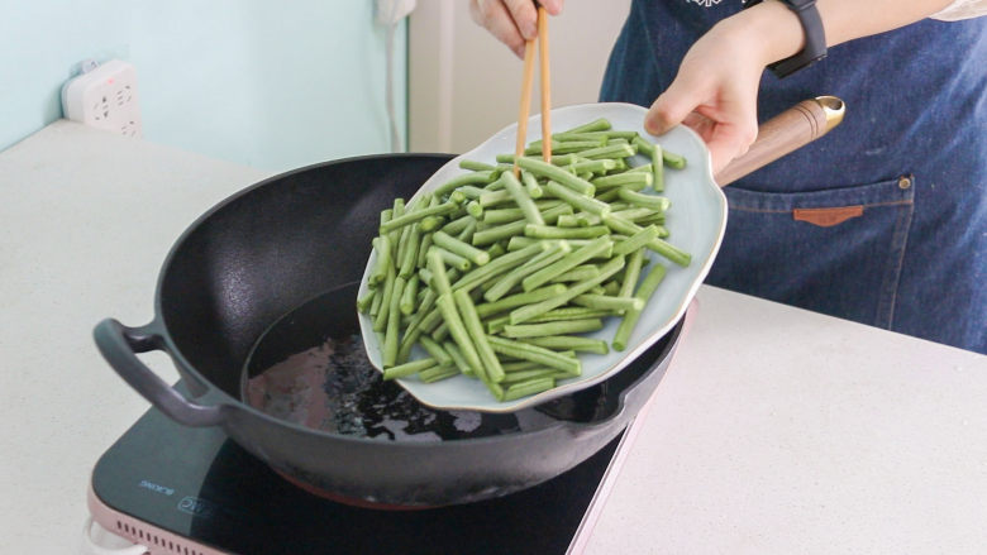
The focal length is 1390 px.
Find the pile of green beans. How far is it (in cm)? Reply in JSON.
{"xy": [524, 261], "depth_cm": 86.9}
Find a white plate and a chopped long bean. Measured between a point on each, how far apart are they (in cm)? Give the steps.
White plate: at (668, 297), depth ≈ 84.2 cm
Chopped long bean: at (552, 328), depth ≈ 84.9 cm
Difference across the image ≈ 7.3 cm
Depth difference = 84.9 - 84.2 = 0.7 cm
Total distance = √(difference across the image² + depth difference²) = √(7.3² + 0.7²) = 7.3 cm
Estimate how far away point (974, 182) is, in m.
1.189
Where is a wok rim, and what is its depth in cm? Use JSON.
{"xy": [361, 441], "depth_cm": 71.7}
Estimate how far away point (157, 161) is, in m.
1.198
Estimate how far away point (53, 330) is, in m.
0.983
